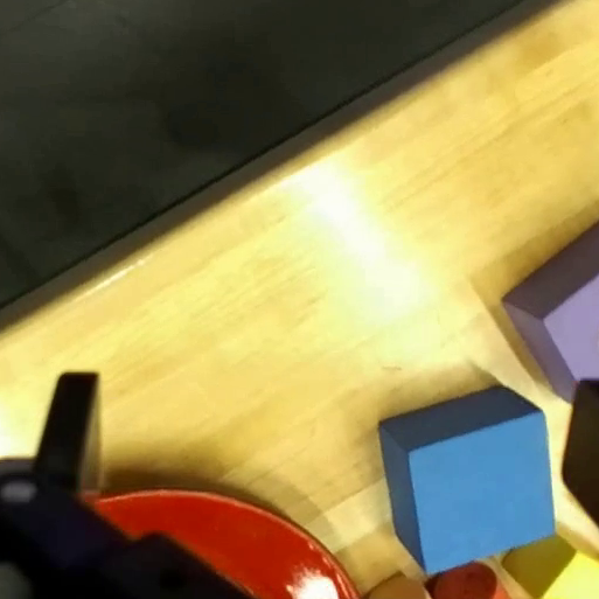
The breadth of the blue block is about 84 mm.
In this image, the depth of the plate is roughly 445 mm.
